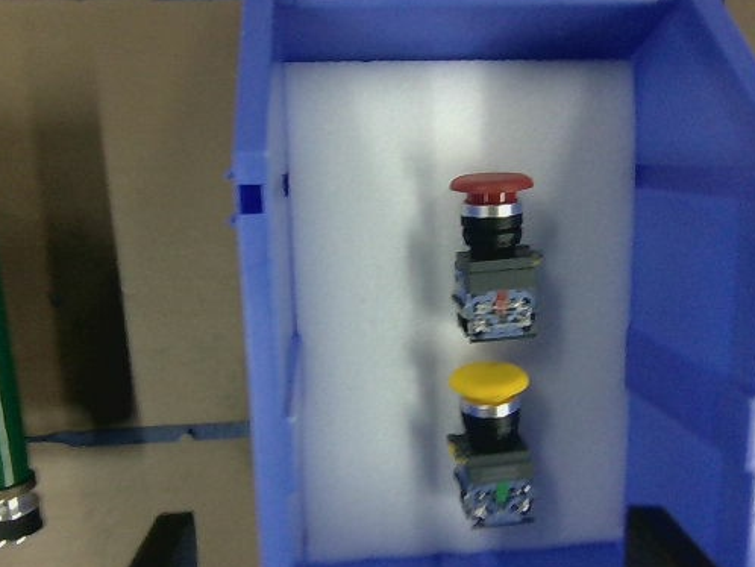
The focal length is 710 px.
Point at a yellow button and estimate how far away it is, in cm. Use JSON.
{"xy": [488, 384], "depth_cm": 34.1}
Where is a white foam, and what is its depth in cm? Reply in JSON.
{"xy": [384, 134], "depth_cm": 34.5}
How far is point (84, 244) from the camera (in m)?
0.378
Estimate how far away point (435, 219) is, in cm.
35.3
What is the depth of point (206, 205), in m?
0.379
